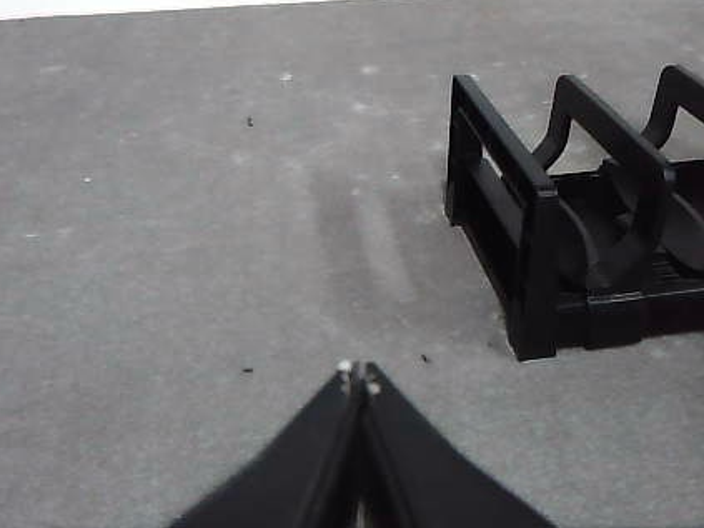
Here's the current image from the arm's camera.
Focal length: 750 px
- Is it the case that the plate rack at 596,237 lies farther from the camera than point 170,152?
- no
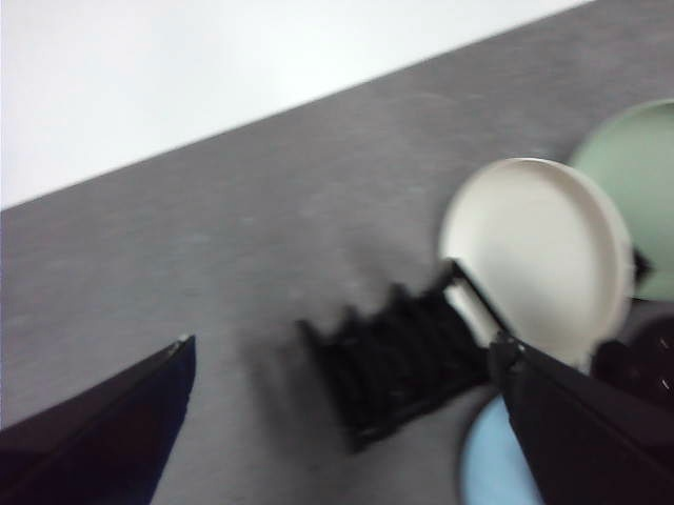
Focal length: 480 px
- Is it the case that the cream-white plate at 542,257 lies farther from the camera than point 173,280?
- no
